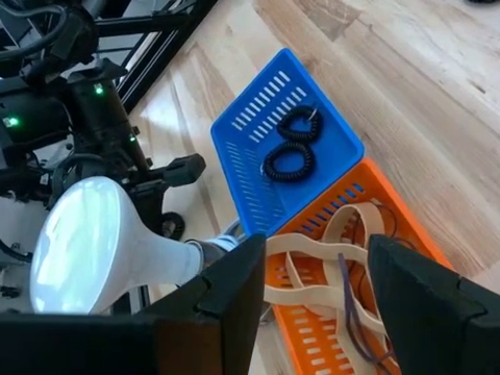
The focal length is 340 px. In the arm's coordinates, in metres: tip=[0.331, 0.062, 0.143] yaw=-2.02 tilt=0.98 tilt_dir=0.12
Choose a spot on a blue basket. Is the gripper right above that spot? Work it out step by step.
Blue basket: pixel (270, 201)
Going straight down, the gripper lands at: (452, 294)
Gap right in the image ≈ -0.136 m
Gap up in the image ≈ 0.092 m
Image right, in the arm's axes = (cos(yaw), sin(yaw)) = (cos(-2.02), sin(-2.02)) = (-0.434, -0.901)
Image up, in the arm's axes = (-sin(yaw), cos(yaw)) = (0.901, -0.434)
Move = gap right × image right + gap up × image up = -0.136 × (-0.434, -0.901) + 0.092 × (0.901, -0.434) = (0.142, 0.083) m
New position = tip + move = (0.331, 0.062) + (0.142, 0.083) = (0.473, 0.145) m
Distance to move = √(0.142² + 0.083²) = 0.164 m
Lined up (within 0.02 m)? 0.164 ≥ 0.02, so no
